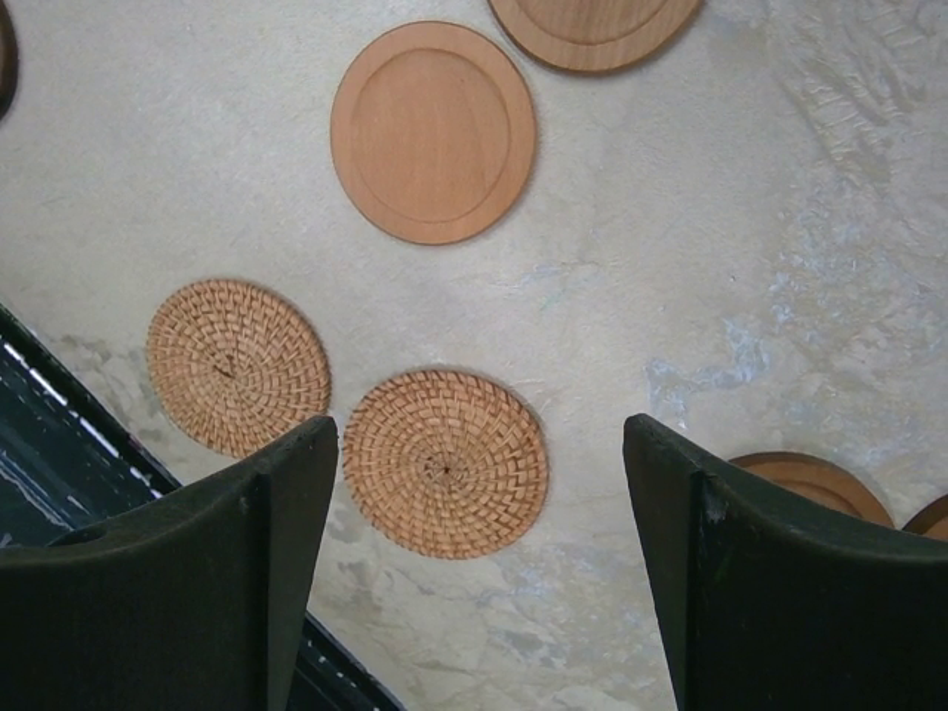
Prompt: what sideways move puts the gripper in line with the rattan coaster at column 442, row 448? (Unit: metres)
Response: From here, 0.020 m left.

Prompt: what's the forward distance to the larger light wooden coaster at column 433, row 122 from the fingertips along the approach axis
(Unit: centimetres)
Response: The larger light wooden coaster at column 433, row 122 is 15.4 cm ahead.

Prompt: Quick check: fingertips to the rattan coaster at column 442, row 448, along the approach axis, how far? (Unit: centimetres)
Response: That'd be 7.0 cm.

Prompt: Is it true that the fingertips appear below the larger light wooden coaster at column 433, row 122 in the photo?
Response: Yes.

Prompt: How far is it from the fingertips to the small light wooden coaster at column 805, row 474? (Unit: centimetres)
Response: 19.2 cm away.

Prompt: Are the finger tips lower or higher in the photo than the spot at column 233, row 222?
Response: The finger tips are lower in the photo.

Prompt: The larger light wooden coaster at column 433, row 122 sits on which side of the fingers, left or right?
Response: left

